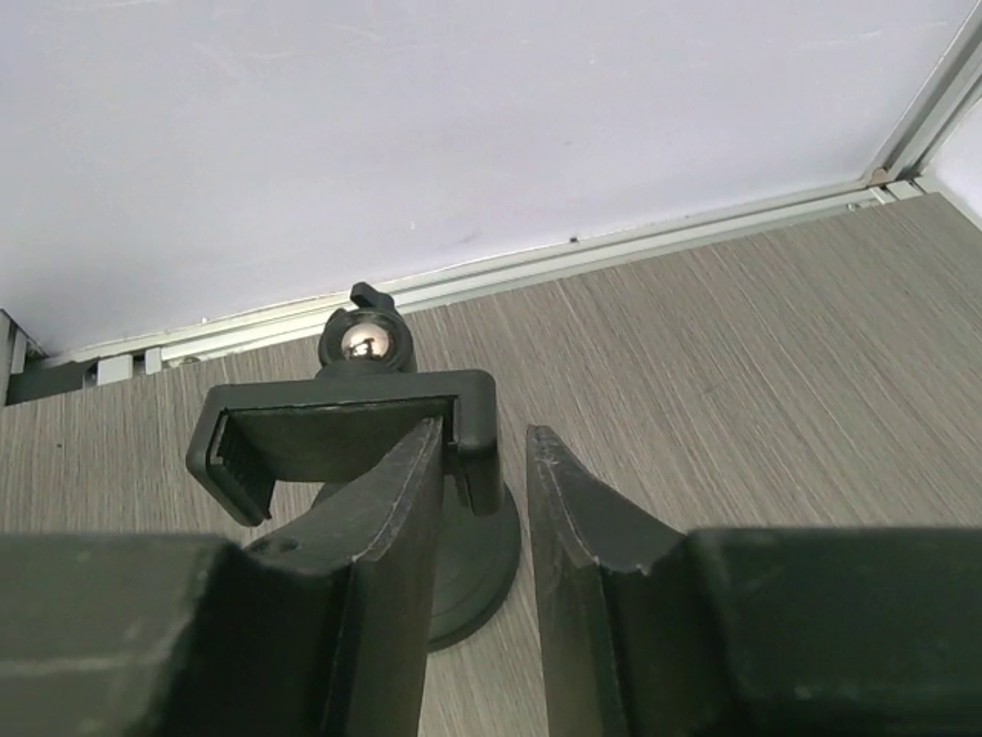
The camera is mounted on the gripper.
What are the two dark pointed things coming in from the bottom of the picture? They are the two fingers of a gripper.
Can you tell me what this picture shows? A dark two-fingered gripper reaches toward a black clamp-style holder on a round base, standing on a grey wood-grain surface in front of a pale wall panel.
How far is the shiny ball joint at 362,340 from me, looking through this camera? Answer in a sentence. From the lens, the shiny ball joint at 362,340 is about 6.7 inches away.
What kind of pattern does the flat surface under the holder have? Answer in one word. Woodgrain
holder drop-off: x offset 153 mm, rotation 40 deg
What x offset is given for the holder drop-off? 153 mm
